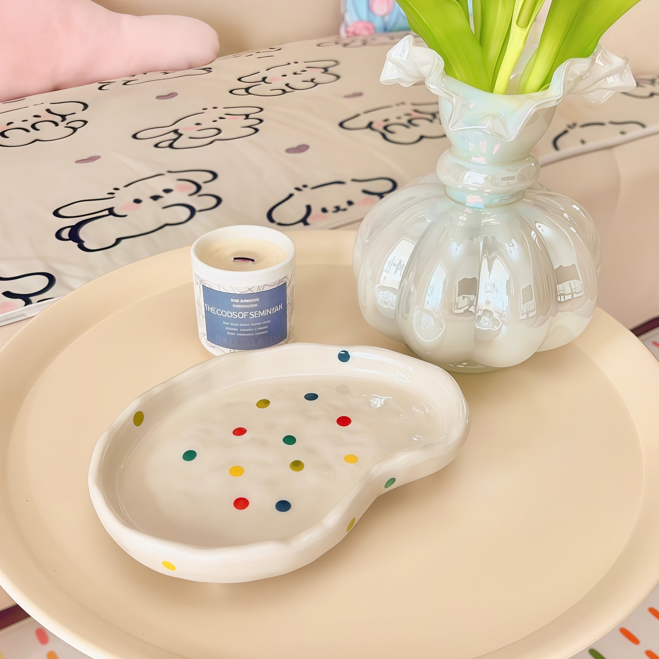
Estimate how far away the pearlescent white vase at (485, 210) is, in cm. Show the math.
Edge pixels: (431, 48), (431, 362)
True span ≈ 23.6 cm
Span in pixels = 362 - 48 = 314 px
Focal length ≈ 710 px
Distance = focal length * true span / span in pixels = 710 * 23.6 / 314 = 53.4 cm
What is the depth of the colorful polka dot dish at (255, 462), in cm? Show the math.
Edge pixels: (110, 536), (441, 369)
True span ≈ 25.3 cm
Span in pixels = sqrt((441 - 110)^2 + (536 - 369)^2) = 371 px
Distance = focal length * true span / span in pixels = 710 * 25.3 / 371 = 48.4 cm
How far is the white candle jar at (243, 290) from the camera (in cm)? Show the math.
Edge pixels: (242, 225), (242, 350)
True span ≈ 10.2 cm
Span in pixels = 350 - 225 = 125 px
Distance = focal length * true span / span in pixels = 710 * 10.2 / 125 = 57.9 cm
